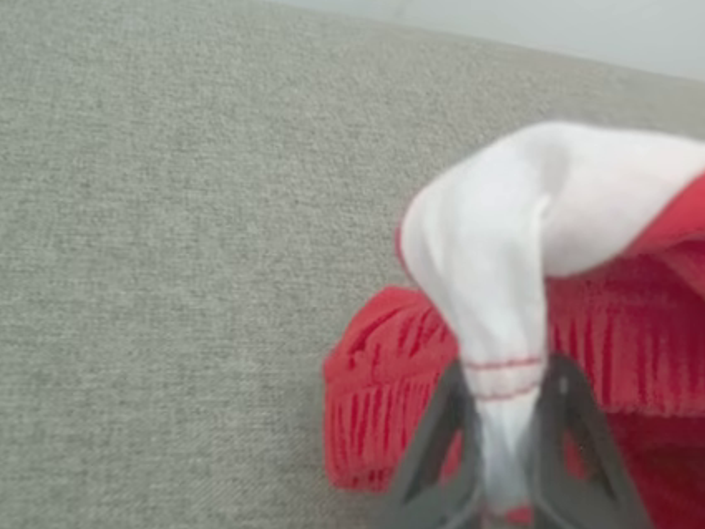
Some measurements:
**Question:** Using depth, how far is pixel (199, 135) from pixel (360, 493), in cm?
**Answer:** 11.2 cm

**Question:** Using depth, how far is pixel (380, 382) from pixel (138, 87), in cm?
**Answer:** 13.4 cm

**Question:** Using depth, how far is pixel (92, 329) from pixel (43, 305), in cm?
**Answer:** 1.1 cm

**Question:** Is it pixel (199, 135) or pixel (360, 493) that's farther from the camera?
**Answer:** pixel (199, 135)

